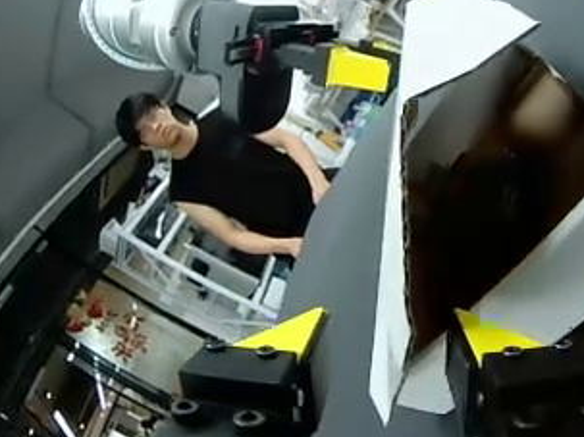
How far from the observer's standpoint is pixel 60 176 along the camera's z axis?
11.628 ft

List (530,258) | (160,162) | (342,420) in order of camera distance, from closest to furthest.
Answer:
(530,258) → (342,420) → (160,162)

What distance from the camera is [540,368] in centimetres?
6.6

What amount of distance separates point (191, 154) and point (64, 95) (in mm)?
3089

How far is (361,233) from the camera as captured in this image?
45.6cm

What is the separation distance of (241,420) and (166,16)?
0.352 m

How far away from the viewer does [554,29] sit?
0.703 ft

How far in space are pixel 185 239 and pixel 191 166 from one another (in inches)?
82.38

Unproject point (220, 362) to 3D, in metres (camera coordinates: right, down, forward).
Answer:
(-0.017, 0.032, 0.086)

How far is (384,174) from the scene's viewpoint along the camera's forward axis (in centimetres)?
47.8

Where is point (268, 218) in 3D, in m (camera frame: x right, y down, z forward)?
(-0.087, 0.001, 1.524)

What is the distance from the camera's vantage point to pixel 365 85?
0.243 metres

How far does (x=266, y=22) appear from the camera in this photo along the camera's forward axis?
29.3 cm

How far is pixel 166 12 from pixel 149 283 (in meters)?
3.513

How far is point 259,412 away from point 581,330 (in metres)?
0.114

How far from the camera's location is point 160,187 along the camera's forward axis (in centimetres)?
356.7

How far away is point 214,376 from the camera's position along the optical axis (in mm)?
81

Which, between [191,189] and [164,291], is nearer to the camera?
[191,189]

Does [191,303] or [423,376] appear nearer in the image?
[423,376]

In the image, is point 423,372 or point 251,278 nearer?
point 423,372

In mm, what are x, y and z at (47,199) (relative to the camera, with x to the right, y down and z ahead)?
(-2344, -92, 3354)

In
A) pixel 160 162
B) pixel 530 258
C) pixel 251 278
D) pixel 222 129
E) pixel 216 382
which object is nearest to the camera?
pixel 216 382

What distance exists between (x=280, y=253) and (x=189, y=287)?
7.937ft
